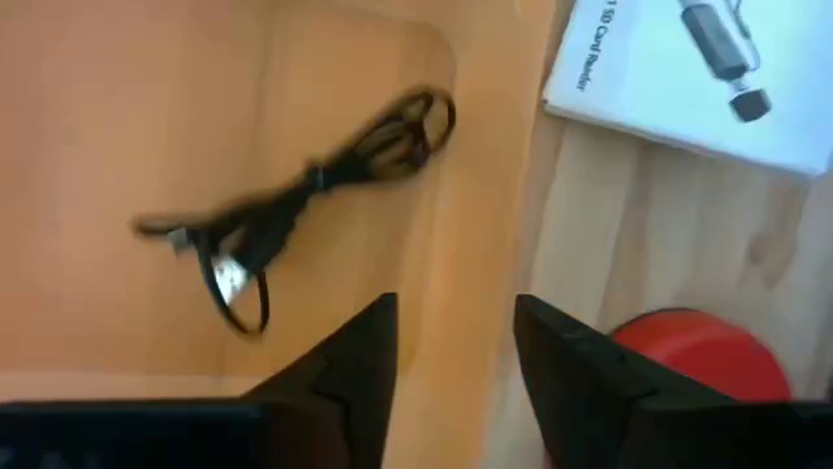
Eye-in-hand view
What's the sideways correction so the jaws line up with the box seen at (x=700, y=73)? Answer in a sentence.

The lateral move that lines the hand up with the box seen at (x=700, y=73) is 4.2 inches right.

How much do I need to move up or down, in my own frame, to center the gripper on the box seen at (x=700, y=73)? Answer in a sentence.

In the wrist view, the vertical jog that puts the tool tip in line with the box seen at (x=700, y=73) is 2.4 inches up.

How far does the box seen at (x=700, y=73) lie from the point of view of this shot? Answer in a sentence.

From the lens, the box seen at (x=700, y=73) is about 6.8 inches away.

